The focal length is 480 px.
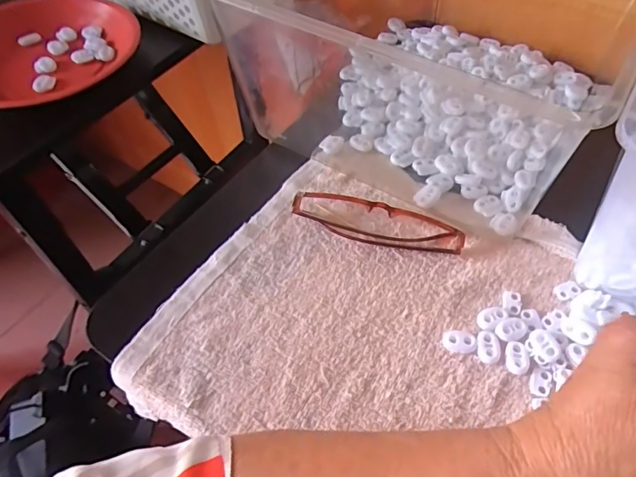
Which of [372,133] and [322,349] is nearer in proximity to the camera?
[322,349]

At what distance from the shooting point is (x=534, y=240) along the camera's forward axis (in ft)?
1.192

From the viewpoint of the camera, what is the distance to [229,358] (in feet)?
1.071

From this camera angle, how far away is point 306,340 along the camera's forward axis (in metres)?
0.330

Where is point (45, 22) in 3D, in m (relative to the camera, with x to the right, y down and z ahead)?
(-0.321, -0.257, 0.599)

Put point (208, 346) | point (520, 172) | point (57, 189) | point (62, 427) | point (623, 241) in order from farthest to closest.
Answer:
1. point (62, 427)
2. point (57, 189)
3. point (520, 172)
4. point (208, 346)
5. point (623, 241)

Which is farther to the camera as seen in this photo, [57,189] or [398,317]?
[57,189]

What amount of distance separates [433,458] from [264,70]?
0.538m

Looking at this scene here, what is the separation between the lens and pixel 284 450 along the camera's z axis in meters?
0.237

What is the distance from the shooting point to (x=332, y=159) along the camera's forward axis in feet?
1.415

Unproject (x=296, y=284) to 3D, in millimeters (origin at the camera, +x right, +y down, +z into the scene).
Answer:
(-16, 34, 358)

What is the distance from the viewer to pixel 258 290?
1.174 ft

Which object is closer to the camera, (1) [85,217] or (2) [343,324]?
(2) [343,324]

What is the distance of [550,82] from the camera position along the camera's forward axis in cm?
46.0

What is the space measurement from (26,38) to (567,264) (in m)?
0.616

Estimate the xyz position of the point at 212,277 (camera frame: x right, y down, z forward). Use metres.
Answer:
(-0.078, 0.029, 0.366)

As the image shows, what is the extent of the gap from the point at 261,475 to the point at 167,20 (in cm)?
51.5

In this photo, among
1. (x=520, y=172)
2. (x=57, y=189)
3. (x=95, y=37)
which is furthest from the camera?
(x=57, y=189)

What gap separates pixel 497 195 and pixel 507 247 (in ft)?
0.158

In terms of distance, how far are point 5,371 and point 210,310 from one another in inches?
47.25

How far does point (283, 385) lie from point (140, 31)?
16.88 inches

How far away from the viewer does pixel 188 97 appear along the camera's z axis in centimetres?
105.8

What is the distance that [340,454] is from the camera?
0.747ft
